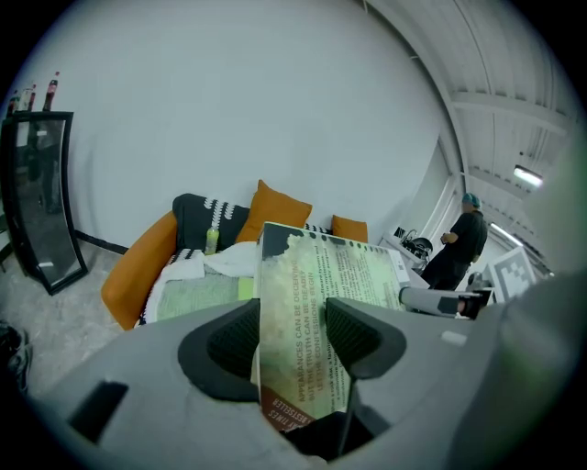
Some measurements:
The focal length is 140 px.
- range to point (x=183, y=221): 66 cm
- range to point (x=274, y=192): 75 cm
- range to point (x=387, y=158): 101 cm
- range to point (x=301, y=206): 84 cm
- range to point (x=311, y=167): 87 cm
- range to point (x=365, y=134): 85 cm
